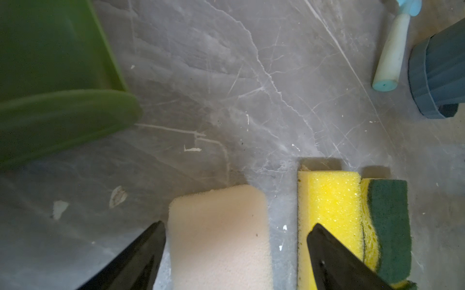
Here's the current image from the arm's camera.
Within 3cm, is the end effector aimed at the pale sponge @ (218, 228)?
Yes
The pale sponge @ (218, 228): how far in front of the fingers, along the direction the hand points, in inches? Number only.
0.5
